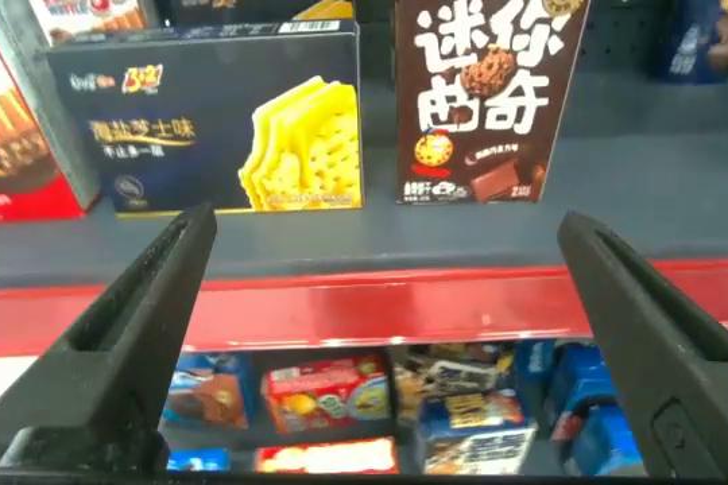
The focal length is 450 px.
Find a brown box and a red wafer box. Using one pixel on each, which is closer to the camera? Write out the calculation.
Brown box: pixel (484, 49), depth ≈ 22.2 cm
Red wafer box: pixel (361, 457), depth ≈ 45.8 cm
Compare the depths: 22.2 < 45.8
Closer to the camera: brown box
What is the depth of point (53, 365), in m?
0.073
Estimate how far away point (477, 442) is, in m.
0.428
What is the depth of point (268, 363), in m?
0.533
